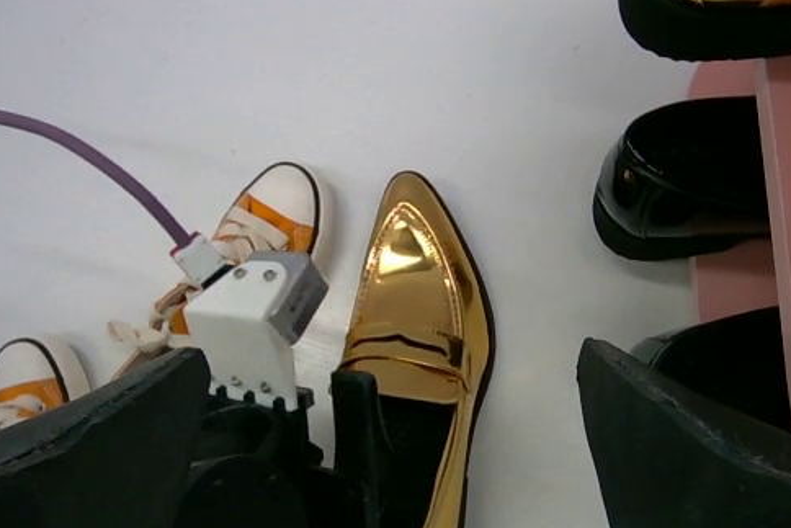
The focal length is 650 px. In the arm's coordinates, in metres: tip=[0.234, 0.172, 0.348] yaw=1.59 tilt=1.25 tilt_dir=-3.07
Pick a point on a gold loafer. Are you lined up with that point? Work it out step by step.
Gold loafer: pixel (422, 319)
Where the gripper would land if lowered vertically: (493, 468)
Error right in the image ≈ -0.036 m
Error up in the image ≈ 0.090 m
Image right, in the arm's axes = (cos(yaw), sin(yaw)) = (cos(1.59), sin(1.59)) = (-0.019, 1.000)
Image up, in the arm's axes = (-sin(yaw), cos(yaw)) = (-1.000, -0.019)
Move = error right × image right + error up × image up = -0.036 × (-0.019, 1.000) + 0.090 × (-1.000, -0.019) = (-0.089, -0.038) m
New position = tip + move = (0.234, 0.172) + (-0.089, -0.038) = (0.145, 0.134) m
Distance to move = √((-0.089)² + (-0.038)²) = 0.097 m
Lined up (within 0.02 m)? 0.097 ≥ 0.02, so no
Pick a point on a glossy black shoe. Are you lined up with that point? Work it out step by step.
Glossy black shoe: pixel (680, 192)
Where the gripper would land if lowered vertically: (493, 468)
Error right in the image ≈ 0.123 m
Error up in the image ≈ 0.139 m
Image right, in the arm's axes = (cos(yaw), sin(yaw)) = (cos(1.59), sin(1.59)) = (-0.019, 1.000)
Image up, in the arm's axes = (-sin(yaw), cos(yaw)) = (-1.000, -0.019)
Move = error right × image right + error up × image up = 0.123 × (-0.019, 1.000) + 0.139 × (-1.000, -0.019) = (-0.141, 0.120) m
New position = tip + move = (0.234, 0.172) + (-0.141, 0.120) = (0.093, 0.292) m
Distance to move = √((-0.141)² + 0.120²) = 0.185 m
Lined up (within 0.02 m)? 0.185 ≥ 0.02, so no
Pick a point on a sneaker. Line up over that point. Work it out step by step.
Sneaker: pixel (38, 375)
Where the gripper would land if lowered vertically: (493, 468)
Error right in the image ≈ -0.337 m
Error up in the image ≈ 0.072 m
Image right, in the arm's axes = (cos(yaw), sin(yaw)) = (cos(1.59), sin(1.59)) = (-0.019, 1.000)
Image up, in the arm's axes = (-sin(yaw), cos(yaw)) = (-1.000, -0.019)
Move = error right × image right + error up × image up = -0.337 × (-0.019, 1.000) + 0.072 × (-1.000, -0.019) = (-0.066, -0.338) m
New position = tip + move = (0.234, 0.172) + (-0.066, -0.338) = (0.168, -0.166) m
Distance to move = √((-0.066)² + (-0.338)²) = 0.344 m
Already lined up (within 0.02 m)? 0.344 ≥ 0.02, so no
